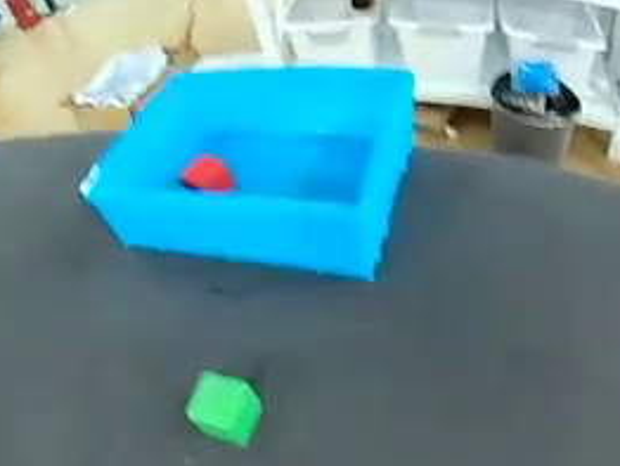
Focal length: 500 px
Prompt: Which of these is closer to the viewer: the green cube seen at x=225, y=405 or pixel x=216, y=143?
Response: the green cube seen at x=225, y=405

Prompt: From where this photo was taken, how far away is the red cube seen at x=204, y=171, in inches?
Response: 16.0 in

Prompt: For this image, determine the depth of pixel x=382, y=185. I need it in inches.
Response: 12.9 in

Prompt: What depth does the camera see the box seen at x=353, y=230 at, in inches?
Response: 11.9 in

